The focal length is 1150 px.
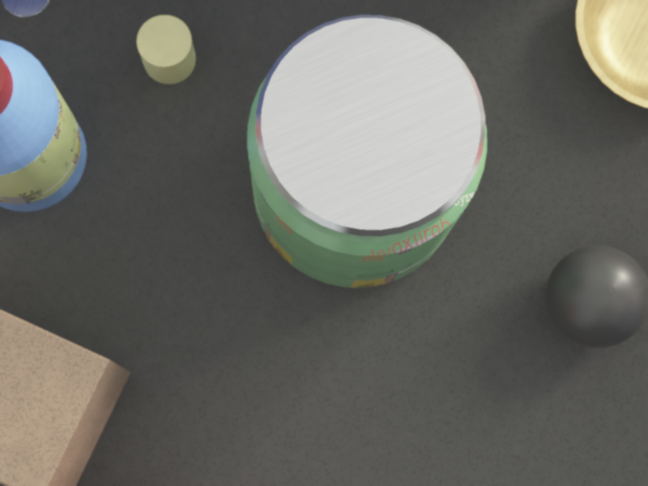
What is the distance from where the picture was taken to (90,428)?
455 millimetres

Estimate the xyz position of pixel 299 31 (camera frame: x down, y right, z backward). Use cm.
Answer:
(-9.6, -1.1, -52.3)

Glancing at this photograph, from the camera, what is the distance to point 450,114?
411mm

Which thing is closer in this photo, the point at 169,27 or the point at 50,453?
the point at 50,453

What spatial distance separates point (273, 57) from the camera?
0.52 meters

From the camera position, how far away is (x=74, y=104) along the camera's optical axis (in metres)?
0.51

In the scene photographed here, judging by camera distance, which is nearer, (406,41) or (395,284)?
(406,41)

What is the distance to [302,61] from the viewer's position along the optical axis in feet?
1.35

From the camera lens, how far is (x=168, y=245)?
1.647 feet

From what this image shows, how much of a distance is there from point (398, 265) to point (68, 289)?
0.15m

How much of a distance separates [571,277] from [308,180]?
128 millimetres

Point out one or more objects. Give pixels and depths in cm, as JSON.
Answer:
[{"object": "cylinder", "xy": [166, 49], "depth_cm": 49.5}]

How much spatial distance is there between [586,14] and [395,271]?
0.490 feet

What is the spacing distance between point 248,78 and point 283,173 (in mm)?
125

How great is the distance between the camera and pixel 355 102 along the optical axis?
0.41 metres

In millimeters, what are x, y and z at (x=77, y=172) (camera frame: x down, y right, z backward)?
(-30, -107, -499)

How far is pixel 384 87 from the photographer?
1.352 feet
